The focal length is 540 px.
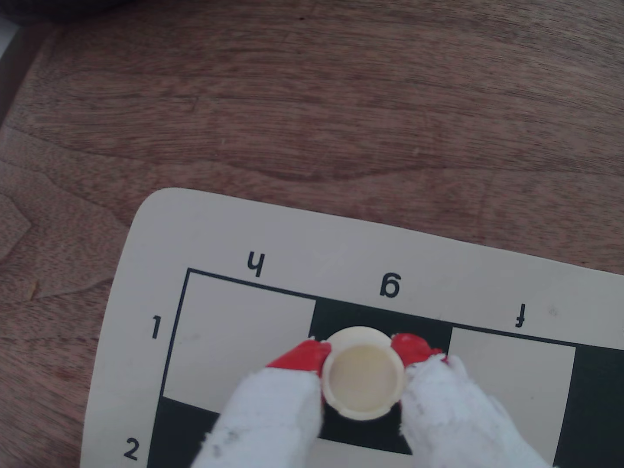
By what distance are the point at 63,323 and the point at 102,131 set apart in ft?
0.22

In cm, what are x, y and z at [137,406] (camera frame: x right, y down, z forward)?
(-5.1, 5.0, 14.0)

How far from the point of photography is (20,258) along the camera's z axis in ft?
0.52

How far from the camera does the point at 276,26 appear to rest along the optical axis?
0.566 ft

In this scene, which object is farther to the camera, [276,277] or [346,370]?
[276,277]

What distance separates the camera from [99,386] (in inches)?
5.60

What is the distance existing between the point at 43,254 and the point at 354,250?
10.3 centimetres

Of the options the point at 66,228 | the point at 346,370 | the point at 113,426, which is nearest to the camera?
the point at 346,370

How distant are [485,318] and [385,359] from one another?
40 millimetres

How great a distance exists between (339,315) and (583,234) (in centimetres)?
7.7

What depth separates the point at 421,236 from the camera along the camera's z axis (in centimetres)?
14.6

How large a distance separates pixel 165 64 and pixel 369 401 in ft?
0.43

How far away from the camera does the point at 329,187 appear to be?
153 millimetres

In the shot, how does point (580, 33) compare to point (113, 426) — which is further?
point (580, 33)

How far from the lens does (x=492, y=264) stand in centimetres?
14.2

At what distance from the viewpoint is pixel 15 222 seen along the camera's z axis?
162mm

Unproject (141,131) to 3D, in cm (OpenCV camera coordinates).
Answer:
(-5.7, -3.4, 16.5)

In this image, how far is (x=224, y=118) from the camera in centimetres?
16.3

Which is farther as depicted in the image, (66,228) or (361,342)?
(66,228)

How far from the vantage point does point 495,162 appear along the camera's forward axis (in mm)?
151

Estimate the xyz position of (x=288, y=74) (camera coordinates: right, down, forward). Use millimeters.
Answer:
(-8, -52, 166)

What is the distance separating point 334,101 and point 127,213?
2.88 inches

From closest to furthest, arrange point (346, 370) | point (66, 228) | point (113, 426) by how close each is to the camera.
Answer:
point (346, 370) < point (113, 426) < point (66, 228)
